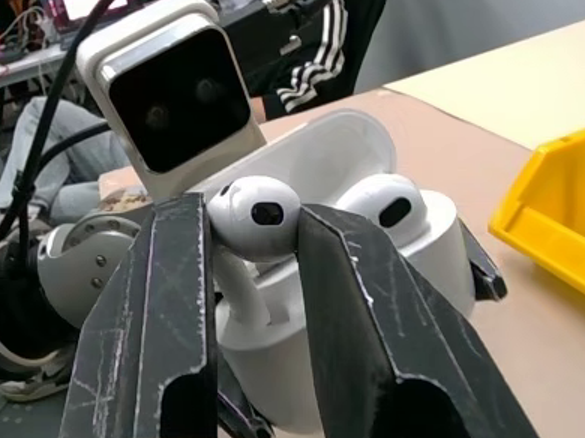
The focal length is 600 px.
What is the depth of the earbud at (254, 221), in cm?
10.6
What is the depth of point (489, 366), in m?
0.062
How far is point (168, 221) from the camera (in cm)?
8.4
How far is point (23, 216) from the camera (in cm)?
29.1
